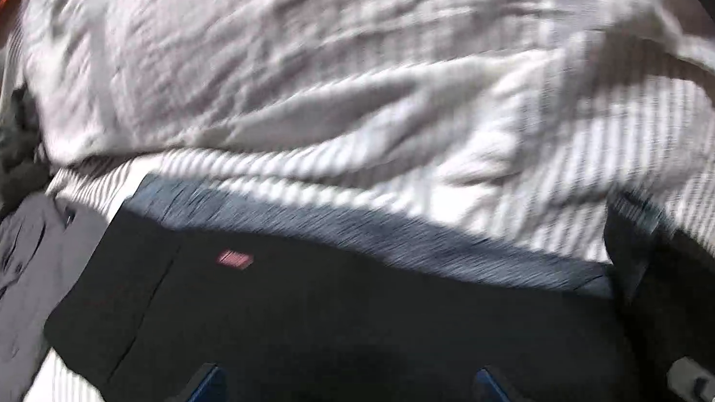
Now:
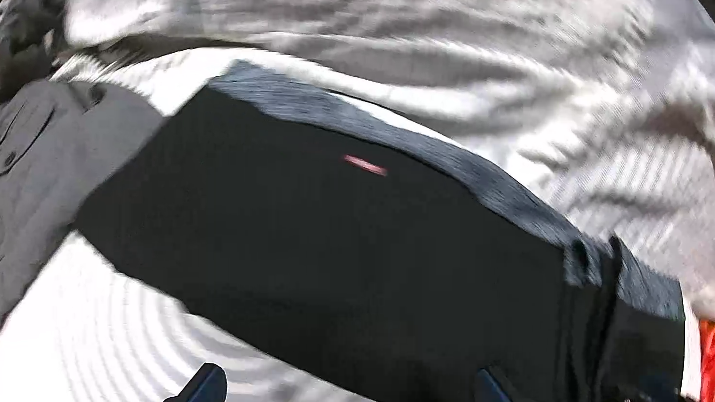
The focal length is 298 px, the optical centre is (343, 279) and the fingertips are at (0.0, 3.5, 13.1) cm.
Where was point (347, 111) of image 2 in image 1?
[228, 204]
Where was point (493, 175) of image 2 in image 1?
[395, 225]
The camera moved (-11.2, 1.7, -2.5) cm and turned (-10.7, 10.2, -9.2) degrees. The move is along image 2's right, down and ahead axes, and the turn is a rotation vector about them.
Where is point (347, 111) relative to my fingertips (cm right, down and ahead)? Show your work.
In image 1: (228, 204)
Lens distortion: large, but it has little effect on this depth
Corrected for the turn = (228, 204) rotated by (10.7, -10.2, 9.2) degrees = (171, 105)
Disparity in x = 171 − 347 = -176 px
Pixels from centre = 171 − 343 = -172 px
Depth = (focal length × move right − pixels from centre × move ahead) ÷ disparity = (298 × (-11.2) − (-172) × (-2.5)) ÷ (-176) = (-3337.6 − 430) ÷ (-176) = -3767.6 ÷ (-176) = 21.4 cm
Right of the camera ≈ 0.3 cm
Down from the camera ≈ -13.6 cm
From the fingertips = (right, down, depth) − fingertips = (0.3, -13.6, 21.4) − (0.0, 3.5, 13.1) = (0.3, -17.1, 8.3) cm
Between the fingers? no
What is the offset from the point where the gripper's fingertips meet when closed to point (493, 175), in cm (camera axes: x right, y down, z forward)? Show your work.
In image 1: (395, 225)
Lens distortion: too large to triangulate
Estimated depth ≈ 20.6 cm
Right of the camera ≈ 12.0 cm
Down from the camera ≈ -8.3 cm
From the fingertips = (right, down, depth) − fingertips = (12.0, -8.3, 20.6) − (0.0, 3.5, 13.1) = (12.0, -11.8, 7.5) cm
Between the fingers? no
